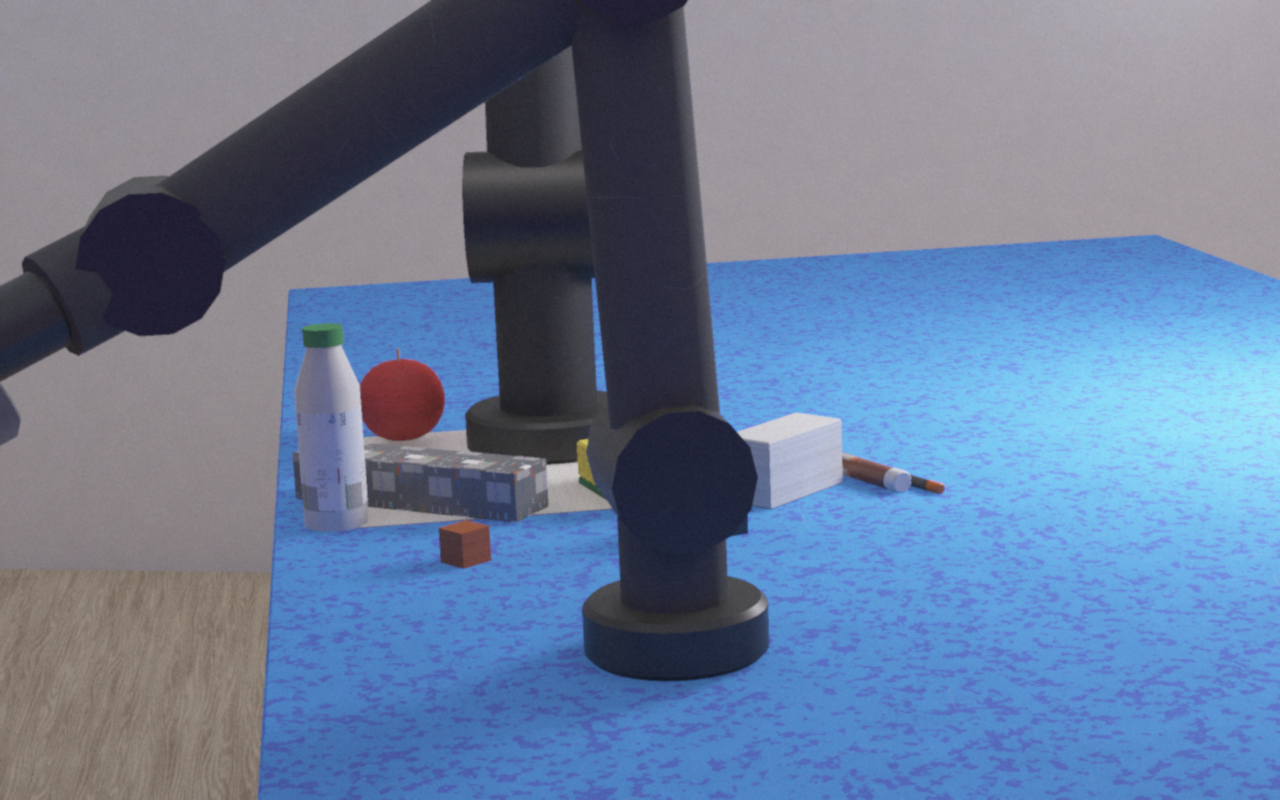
measured depth of the bottle at <330, 434> (m): 1.64
camera-to-block at <464, 544> distance (m): 1.55
closer: pixel <458, 441> or pixel <780, 545>: pixel <780, 545>
camera-to-box at <451, 482> distance (m): 1.68
distance between pixel <458, 441> and the box at <451, 482> (m): 0.25
the bottle at <330, 434> / the block at <464, 544> distance (m): 0.16
3D dist pixel <329, 505> to pixel <864, 745> (m): 0.58
